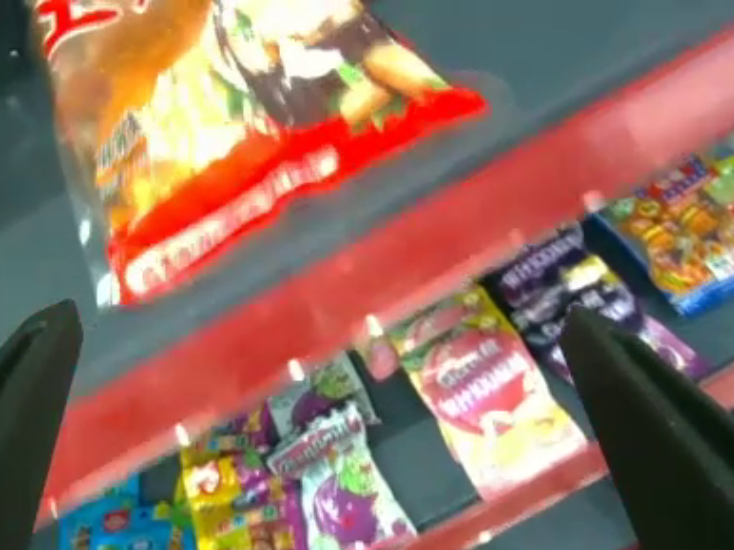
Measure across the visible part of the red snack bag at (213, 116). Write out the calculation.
Actual size ≈ 15.6 cm
Endpoints: (71, 154), (422, 61)
Size in pixels = √((422 - 71)² + (154 - 61)²) = 363 px
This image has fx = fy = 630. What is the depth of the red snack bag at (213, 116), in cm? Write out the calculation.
Depth = focal length · actual size / size in pixels = 630 · 15.6 / 363 = 27.1 cm
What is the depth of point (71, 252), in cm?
31.8
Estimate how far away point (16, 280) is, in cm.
32.4
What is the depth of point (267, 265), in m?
0.264
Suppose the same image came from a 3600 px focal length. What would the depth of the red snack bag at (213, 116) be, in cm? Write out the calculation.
Depth = focal length · actual size / size in pixels = 3600 · 15.6 / 363 = 154.7 cm
